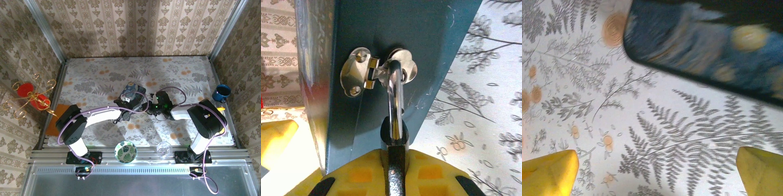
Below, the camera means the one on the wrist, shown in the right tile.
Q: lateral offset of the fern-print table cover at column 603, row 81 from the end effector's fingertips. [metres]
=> Left by 0.063 m
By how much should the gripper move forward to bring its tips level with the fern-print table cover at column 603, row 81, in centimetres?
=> 11.1 cm
